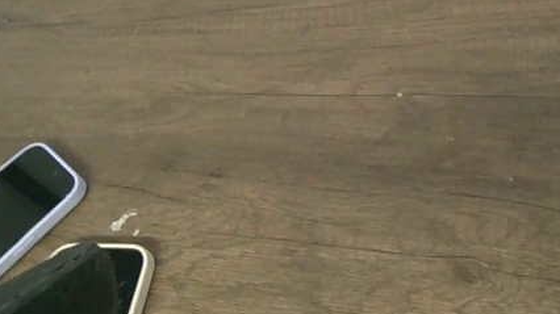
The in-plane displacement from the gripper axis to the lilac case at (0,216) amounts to 26.0 cm to the left and 17.0 cm down.
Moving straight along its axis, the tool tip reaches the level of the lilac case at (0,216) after 22.5 cm.
